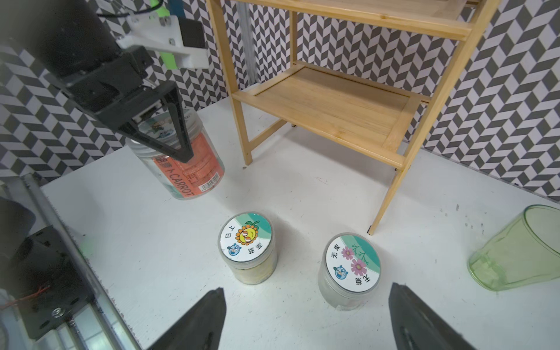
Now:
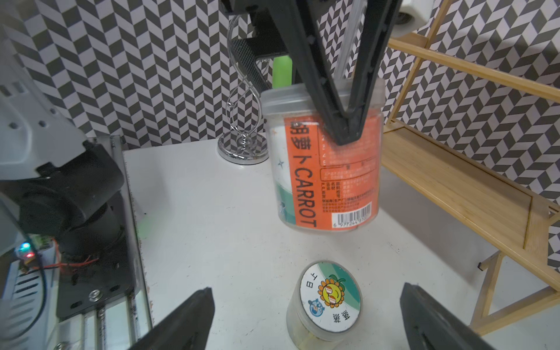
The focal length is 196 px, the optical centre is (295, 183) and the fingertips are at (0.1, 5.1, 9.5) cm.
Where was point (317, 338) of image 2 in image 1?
[242, 270]
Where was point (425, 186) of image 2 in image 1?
[308, 121]
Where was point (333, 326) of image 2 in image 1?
[248, 257]
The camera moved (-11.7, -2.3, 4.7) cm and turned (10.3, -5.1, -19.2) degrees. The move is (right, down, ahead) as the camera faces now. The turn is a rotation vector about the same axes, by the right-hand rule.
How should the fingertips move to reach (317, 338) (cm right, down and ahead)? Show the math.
Match in image 1: (242, 270)
Lens distortion: small
Corrected for the turn = (242, 270) rotated by (-10.3, 5.1, 19.2) degrees = (223, 291)
Disparity in x = 223 - 317 = -94 px
Pixels from centre = 223 - 295 = -72 px
Depth = (focal length · move right - pixels from centre · move ahead) / disparity = (196 · (-11.7) - (-72) · 4.7) / (-94) = (-2293.2 - (-338.4)) / (-94) = -1954.8 / (-94) = 20.8 cm
Right of the camera ≈ 2.3 cm
Down from the camera ≈ 15.5 cm
From the fingertips = (right, down, depth) - fingertips = (2.3, 15.5, 20.8) - (0.1, 5.1, 9.5) = (2.2, 10.4, 11.3) cm
Would closing now pinch that exact spot? no
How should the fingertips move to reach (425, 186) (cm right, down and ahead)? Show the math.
Match in image 1: (308, 121)
Lens distortion: small
Corrected for the turn = (308, 121) rotated by (-10.3, 5.1, 19.2) degrees = (338, 167)
Disparity in x = 338 - 425 = -87 px
Pixels from centre = 338 - 295 = 43 px
Depth = (focal length · move right - pixels from centre · move ahead) / disparity = (196 · (-11.7) - 43 · 4.7) / (-87) = (-2293.2 - 202.1) / (-87) = -2495.3 / (-87) = 28.7 cm
Right of the camera ≈ 19.0 cm
Down from the camera ≈ 0.3 cm
From the fingertips = (right, down, depth) - fingertips = (19.0, 0.3, 28.7) - (0.1, 5.1, 9.5) = (18.9, -4.8, 19.2) cm
Would closing now pinch that exact spot? no
